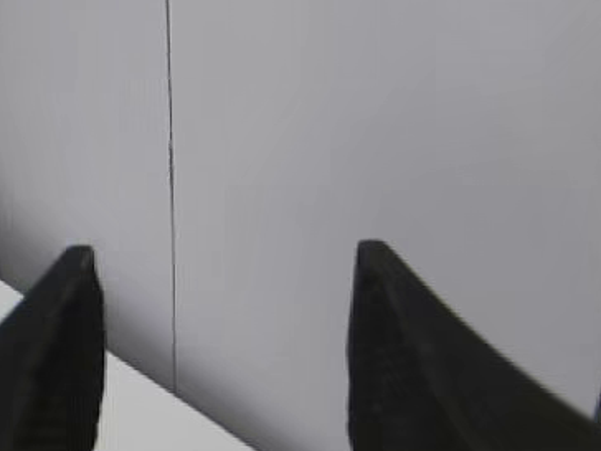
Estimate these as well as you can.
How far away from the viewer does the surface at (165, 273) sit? 878 mm
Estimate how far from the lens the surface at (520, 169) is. 540 mm
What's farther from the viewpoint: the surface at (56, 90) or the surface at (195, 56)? The surface at (56, 90)
